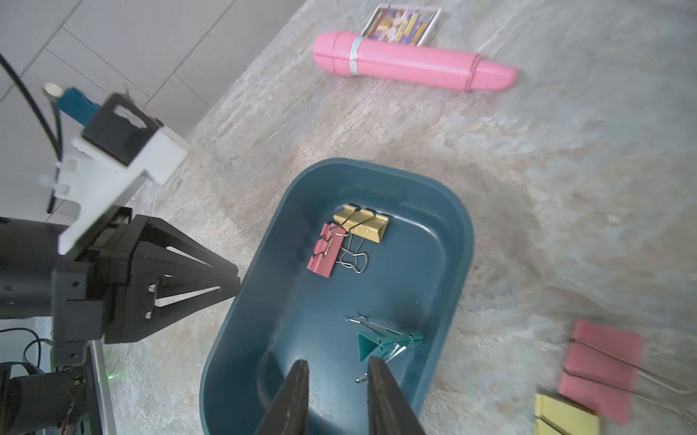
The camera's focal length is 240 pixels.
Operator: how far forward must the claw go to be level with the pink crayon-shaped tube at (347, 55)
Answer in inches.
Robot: 11.5 inches
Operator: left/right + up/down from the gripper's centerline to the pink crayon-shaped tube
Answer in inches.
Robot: 0.3 inches to the right; 5.3 inches up
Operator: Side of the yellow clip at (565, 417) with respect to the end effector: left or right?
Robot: Right
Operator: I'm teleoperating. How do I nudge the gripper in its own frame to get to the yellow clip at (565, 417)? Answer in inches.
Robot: 5.7 inches to the right; 3.2 inches down; 1.1 inches forward
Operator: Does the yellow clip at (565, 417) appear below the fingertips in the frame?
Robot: Yes
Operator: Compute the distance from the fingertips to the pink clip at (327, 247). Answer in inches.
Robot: 6.4 inches
